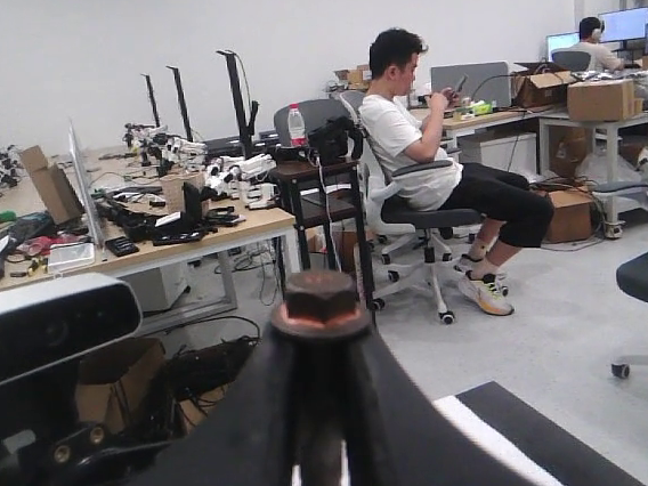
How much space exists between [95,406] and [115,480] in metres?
1.807

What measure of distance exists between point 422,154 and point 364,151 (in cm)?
26.7

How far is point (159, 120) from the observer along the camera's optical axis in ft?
13.416

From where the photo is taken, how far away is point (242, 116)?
2.005m

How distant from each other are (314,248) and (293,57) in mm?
2397

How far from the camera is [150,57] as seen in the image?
13.027 ft

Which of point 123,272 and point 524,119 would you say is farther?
point 524,119

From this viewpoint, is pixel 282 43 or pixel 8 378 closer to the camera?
pixel 8 378

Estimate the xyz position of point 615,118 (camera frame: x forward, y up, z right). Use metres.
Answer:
(2.879, 0.642, 1.495)

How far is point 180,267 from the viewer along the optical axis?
309.1 centimetres

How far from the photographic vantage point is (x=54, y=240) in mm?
1788

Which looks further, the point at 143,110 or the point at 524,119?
the point at 143,110

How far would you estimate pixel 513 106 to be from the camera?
3417 millimetres

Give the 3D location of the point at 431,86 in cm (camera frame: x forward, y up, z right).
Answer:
(363.0, 102.8, 70.7)

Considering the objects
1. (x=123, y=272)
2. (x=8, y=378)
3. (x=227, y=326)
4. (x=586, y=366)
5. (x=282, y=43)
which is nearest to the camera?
(x=8, y=378)

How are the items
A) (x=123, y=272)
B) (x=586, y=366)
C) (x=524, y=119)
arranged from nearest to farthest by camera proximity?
(x=123, y=272), (x=586, y=366), (x=524, y=119)

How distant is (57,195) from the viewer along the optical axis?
1928 millimetres

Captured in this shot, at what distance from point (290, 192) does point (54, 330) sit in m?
1.780

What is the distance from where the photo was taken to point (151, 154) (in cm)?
328.5

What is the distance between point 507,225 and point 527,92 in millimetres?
1288

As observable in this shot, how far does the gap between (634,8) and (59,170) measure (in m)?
5.374

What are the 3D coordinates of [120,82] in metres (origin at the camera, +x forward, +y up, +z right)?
(3.937, 1.142, -1.451)

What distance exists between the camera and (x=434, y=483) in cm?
6.6
